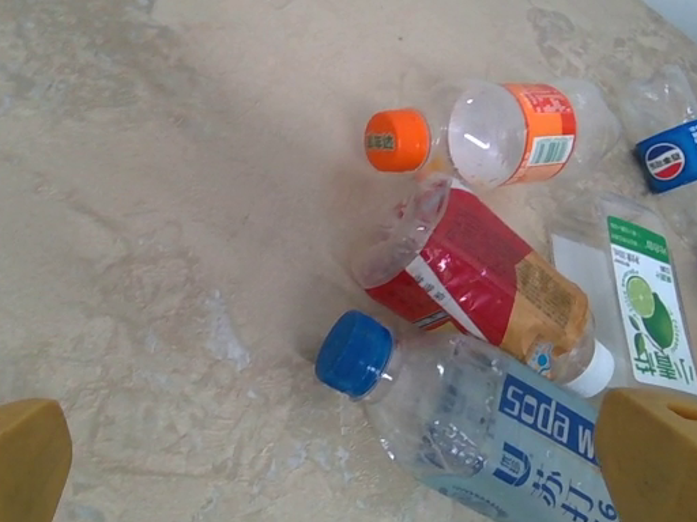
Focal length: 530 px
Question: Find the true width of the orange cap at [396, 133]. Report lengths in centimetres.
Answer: 3.2 cm.

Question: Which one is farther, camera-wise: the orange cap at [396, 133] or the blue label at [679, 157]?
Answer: The blue label.

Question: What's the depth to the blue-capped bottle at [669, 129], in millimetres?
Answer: 375 mm.

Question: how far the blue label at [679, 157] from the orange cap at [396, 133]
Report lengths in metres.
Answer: 0.252 m.

